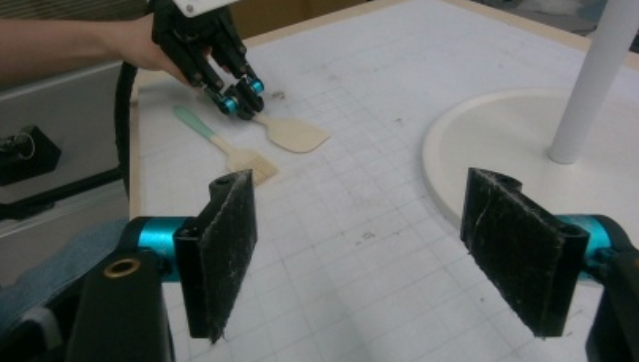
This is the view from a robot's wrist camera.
the point at (200, 75) z-depth	35.6 centimetres
the point at (212, 49) camera range	38.2 centimetres
viewer distance to the point at (89, 54)	38.8 centimetres
range to the point at (269, 157)	33.6 centimetres
the point at (189, 193) depth (from camera)	31.5 centimetres
the point at (328, 211) distance from viewpoint	27.4 centimetres
